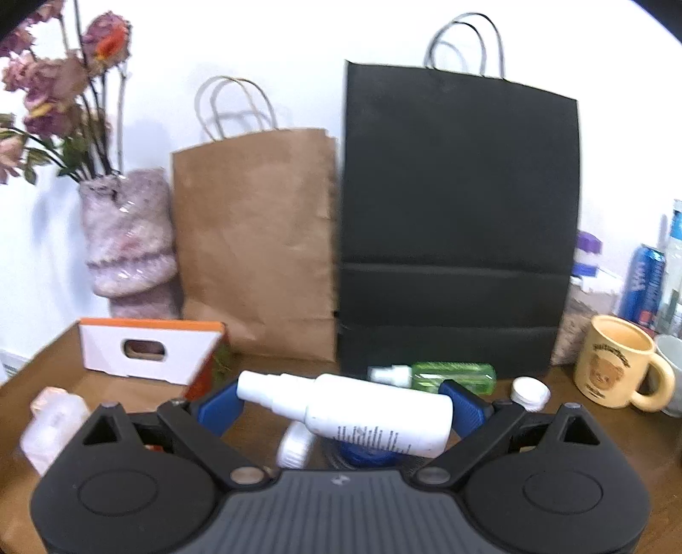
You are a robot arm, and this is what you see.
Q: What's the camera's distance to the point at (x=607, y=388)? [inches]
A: Approximately 10.1 inches.
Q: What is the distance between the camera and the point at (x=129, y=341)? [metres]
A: Its depth is about 0.321 metres.
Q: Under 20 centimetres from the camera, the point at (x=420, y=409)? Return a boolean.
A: True
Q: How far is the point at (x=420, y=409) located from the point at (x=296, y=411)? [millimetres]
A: I get 48 millimetres.
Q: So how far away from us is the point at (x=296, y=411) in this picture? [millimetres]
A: 121 millimetres, roughly.
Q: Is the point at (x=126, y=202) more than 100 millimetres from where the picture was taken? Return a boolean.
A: True
